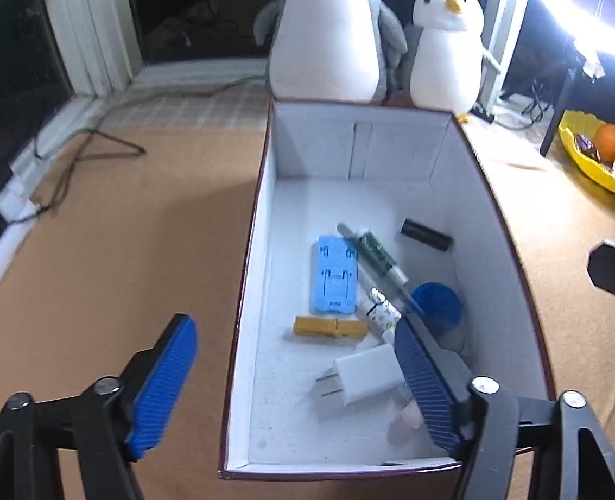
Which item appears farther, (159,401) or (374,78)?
(374,78)

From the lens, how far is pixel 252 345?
0.23 metres

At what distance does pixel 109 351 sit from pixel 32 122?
1.439 feet

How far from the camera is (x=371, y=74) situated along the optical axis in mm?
411

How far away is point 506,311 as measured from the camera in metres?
0.21

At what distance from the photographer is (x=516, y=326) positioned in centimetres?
19.2

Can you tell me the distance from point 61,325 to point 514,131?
2.289 ft

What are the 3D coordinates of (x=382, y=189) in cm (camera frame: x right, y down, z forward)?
(8.6, -6.8, 37.2)

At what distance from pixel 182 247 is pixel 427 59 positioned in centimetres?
40.6

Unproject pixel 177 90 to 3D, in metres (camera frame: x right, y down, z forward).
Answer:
(-0.230, -0.279, 0.511)

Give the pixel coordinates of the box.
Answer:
[248,304]

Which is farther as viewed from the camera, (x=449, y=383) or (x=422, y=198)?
(x=422, y=198)

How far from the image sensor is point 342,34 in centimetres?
36.2

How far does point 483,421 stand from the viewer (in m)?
0.06

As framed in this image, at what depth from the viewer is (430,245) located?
0.32 meters

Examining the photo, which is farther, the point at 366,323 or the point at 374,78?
the point at 374,78

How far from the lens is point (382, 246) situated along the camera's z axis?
1.013ft

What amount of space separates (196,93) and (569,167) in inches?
25.72
